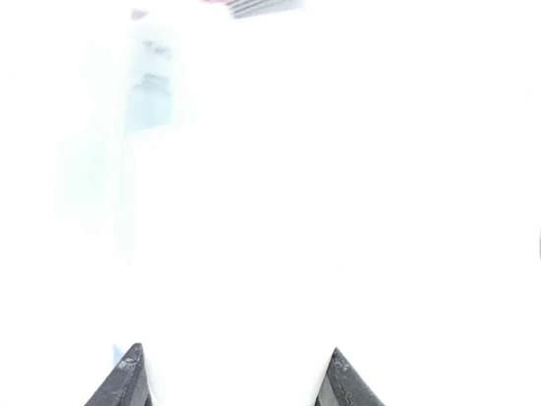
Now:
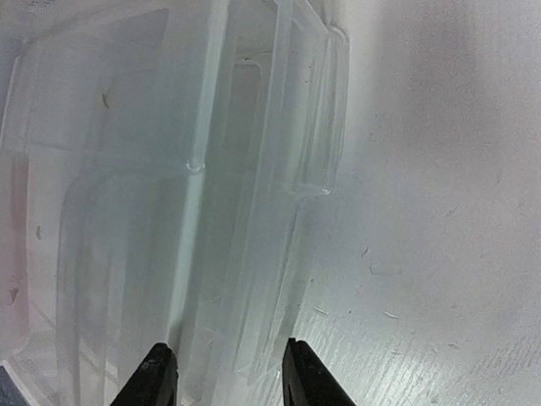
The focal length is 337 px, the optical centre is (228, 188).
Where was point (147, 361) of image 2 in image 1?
on the gripper
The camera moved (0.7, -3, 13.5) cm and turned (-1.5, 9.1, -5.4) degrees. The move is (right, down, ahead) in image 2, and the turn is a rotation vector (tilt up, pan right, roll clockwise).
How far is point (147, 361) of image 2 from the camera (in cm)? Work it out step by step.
Same point in image 1: it moves with the camera, so can't triangulate
Depth ≈ 8.0 cm
